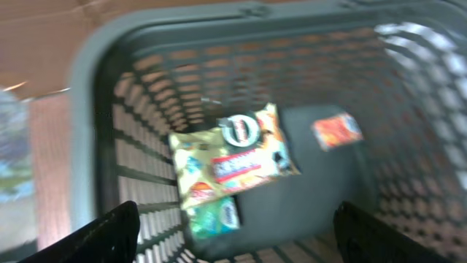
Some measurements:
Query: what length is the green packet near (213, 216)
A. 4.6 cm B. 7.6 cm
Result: B
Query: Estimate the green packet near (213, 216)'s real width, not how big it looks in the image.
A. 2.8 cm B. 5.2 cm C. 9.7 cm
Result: B
